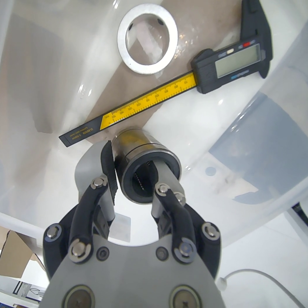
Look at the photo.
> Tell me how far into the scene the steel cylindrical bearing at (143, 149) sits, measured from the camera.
Roughly 4.5 inches.
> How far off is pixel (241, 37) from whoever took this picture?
Roughly 4.8 inches.
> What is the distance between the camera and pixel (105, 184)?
Roughly 3.6 inches.
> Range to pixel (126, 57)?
Roughly 4.6 inches.
